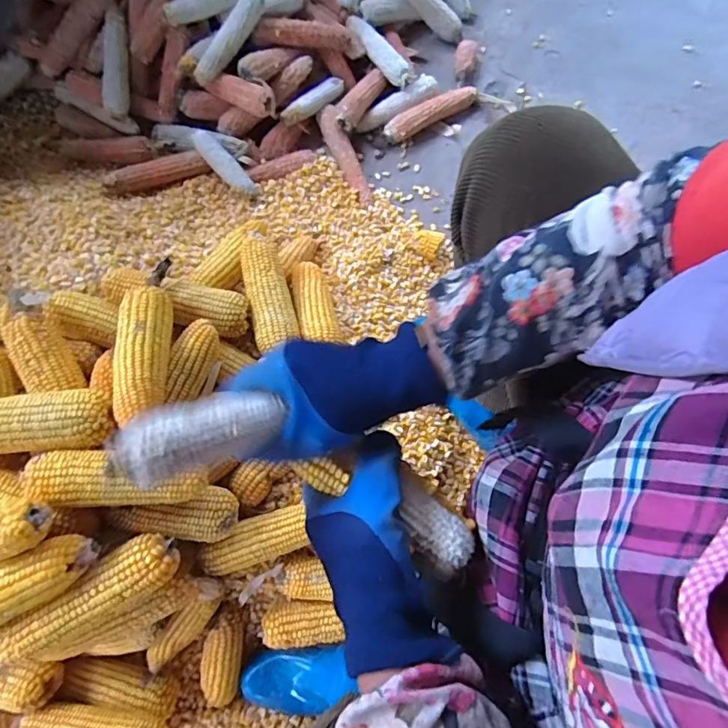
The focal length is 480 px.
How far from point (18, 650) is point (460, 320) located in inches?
21.33

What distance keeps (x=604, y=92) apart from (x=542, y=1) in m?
0.276

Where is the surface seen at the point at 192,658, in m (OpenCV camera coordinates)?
(-0.234, 0.403, 0.659)

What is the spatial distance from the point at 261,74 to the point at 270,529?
763mm

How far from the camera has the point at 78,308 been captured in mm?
628

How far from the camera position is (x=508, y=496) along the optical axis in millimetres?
345

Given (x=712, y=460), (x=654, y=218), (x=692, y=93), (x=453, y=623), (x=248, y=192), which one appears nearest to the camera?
(x=712, y=460)

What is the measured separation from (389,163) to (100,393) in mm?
659

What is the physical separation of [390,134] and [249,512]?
71.9 centimetres

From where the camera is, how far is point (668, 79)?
1004 mm

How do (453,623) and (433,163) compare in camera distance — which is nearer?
(453,623)

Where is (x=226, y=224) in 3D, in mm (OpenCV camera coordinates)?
(-237, -241, 831)

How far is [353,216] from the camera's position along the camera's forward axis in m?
0.862

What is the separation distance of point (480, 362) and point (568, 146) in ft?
0.671

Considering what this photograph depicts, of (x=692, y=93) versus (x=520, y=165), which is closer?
(x=520, y=165)

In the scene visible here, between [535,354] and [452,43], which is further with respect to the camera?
[452,43]

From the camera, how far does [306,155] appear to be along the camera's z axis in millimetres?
888

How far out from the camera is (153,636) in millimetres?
578

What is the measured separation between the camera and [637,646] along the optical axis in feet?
0.466

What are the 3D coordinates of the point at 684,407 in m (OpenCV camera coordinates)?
(0.104, 0.014, 0.157)

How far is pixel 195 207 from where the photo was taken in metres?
0.848

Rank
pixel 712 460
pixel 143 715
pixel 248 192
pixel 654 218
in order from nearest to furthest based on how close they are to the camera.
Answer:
pixel 712 460 → pixel 654 218 → pixel 143 715 → pixel 248 192

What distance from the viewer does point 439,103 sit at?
3.057 ft
